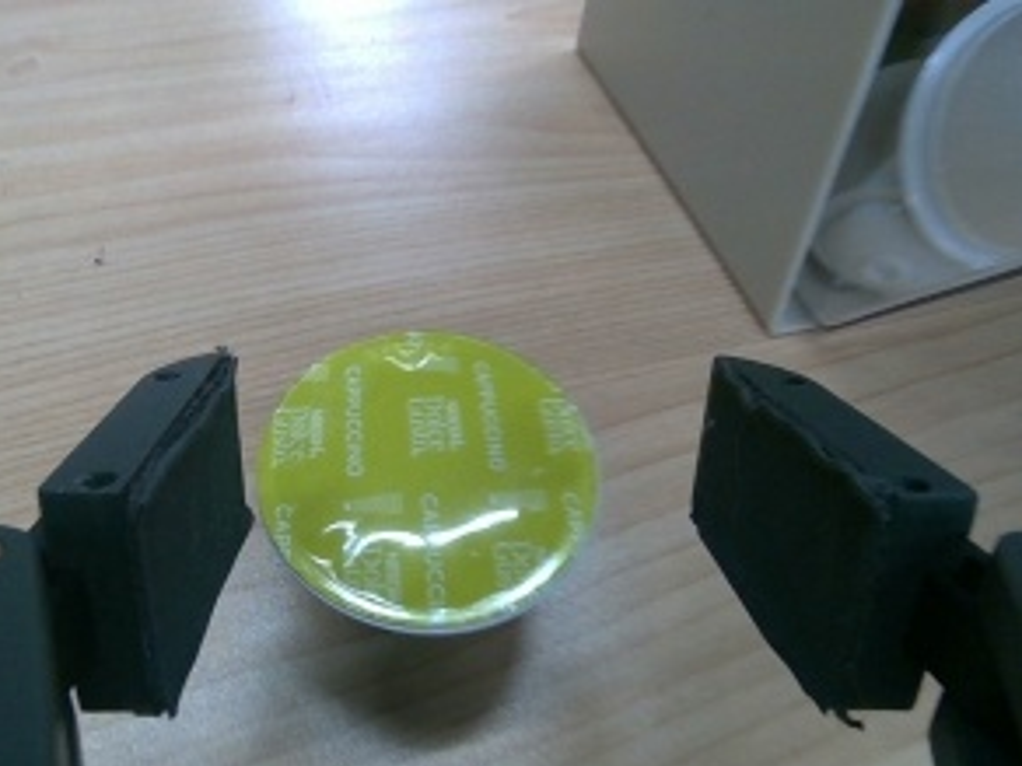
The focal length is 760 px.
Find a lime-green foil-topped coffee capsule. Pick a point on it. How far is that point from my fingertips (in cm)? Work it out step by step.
Where the fingertips would meet: pixel (457, 387), depth ≈ 10.8 cm
Lime-green foil-topped coffee capsule: pixel (432, 477), depth ≈ 11.7 cm
Forward = object depth - fingertip depth = 11.7 - 10.8 = 0.9 cm
Right of the fingertips ≈ -0.3 cm
Down from the fingertips ≈ 1.3 cm
Distance = sqrt(forward^2 + right^2 + down^2) = sqrt(0.9^2 + (-0.3)^2 + 1.3^2) = 1.6 cm
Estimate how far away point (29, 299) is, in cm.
18.0
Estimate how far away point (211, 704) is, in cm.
13.3
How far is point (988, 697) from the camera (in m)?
0.063
